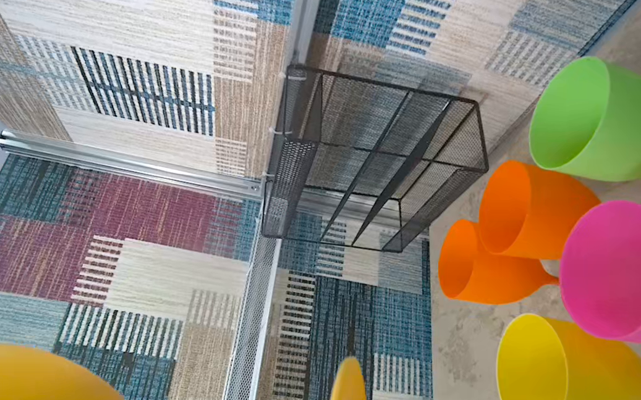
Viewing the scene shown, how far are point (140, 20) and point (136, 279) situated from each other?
0.46 metres

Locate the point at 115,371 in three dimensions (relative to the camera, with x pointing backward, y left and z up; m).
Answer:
(-0.756, 0.377, -0.296)

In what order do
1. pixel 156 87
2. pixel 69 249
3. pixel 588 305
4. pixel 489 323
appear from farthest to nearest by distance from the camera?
1. pixel 69 249
2. pixel 156 87
3. pixel 489 323
4. pixel 588 305

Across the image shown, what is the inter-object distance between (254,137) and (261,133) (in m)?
0.02

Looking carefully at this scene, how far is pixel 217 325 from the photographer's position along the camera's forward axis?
83.6 cm

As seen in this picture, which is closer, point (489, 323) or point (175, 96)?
point (489, 323)

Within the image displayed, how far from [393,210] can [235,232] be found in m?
0.36

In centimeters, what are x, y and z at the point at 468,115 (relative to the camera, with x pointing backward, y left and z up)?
(-68.3, -24.0, 12.7)

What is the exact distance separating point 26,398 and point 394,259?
0.93 m

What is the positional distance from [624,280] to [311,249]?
0.70 metres

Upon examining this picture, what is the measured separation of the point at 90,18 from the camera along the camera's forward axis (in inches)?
24.20

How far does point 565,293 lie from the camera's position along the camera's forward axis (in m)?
0.29

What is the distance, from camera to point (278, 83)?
704mm

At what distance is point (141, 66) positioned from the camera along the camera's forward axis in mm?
689

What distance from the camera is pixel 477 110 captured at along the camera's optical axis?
65.1 centimetres

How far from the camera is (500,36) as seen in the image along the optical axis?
59.5 centimetres

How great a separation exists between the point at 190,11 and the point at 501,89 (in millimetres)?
480

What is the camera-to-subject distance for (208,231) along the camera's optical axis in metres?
0.92

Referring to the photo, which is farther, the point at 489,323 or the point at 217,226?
the point at 217,226

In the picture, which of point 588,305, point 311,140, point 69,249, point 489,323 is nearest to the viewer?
point 588,305

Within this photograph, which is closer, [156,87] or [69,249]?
[156,87]

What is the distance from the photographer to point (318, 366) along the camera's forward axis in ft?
2.77

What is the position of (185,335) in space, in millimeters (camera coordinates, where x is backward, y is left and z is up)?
(-813, 267, -251)
